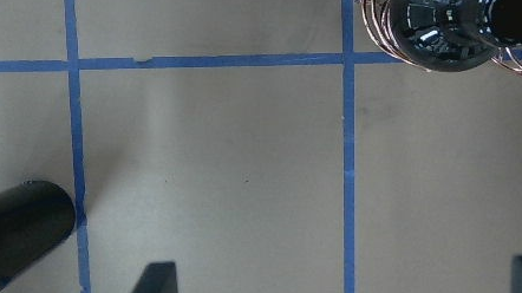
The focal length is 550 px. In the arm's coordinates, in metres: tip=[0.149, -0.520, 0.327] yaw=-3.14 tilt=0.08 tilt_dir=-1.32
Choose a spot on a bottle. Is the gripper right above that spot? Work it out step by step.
Bottle: pixel (454, 6)
Going straight down, the gripper lands at: (322, 121)
Error right in the image ≈ 0.066 m
Error up in the image ≈ 0.085 m
Image right, in the arm's axes = (cos(yaw), sin(yaw)) = (cos(-3.14), sin(-3.14)) = (-1.000, -0.002)
Image up, in the arm's axes = (-sin(yaw), cos(yaw)) = (0.002, -1.000)
Move = error right * image right + error up * image up = 0.066 * (-1.000, -0.002) + 0.085 * (0.002, -1.000) = (-0.066, -0.085) m
Target = tip + move = (0.149, -0.520) + (-0.066, -0.085) = (0.083, -0.605) m
Length of the move = sqrt((-0.066)^2 + (-0.085)^2) = 0.108 m
Lined up (within 0.02 m)? 0.108 >= 0.02, so no
